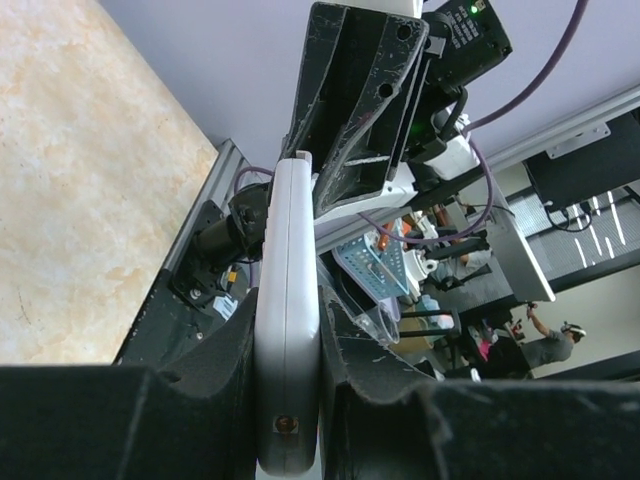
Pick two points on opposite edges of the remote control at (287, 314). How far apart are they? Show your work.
True span: about 1.6 cm
Opposite edges: (256, 314), (319, 314)
Apparent span = 319 - 256 = 63 px
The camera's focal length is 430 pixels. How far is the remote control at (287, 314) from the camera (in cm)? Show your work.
Distance from the camera = focal length * true span / apparent span = 430 * 1.6 / 63 = 10.9 cm
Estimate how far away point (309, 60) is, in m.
0.245
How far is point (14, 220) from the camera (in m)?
0.383
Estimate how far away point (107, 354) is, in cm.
40.9
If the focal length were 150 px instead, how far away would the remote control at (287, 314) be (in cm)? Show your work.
Distance from the camera = focal length * true span / apparent span = 150 * 1.6 / 63 = 3.8 cm
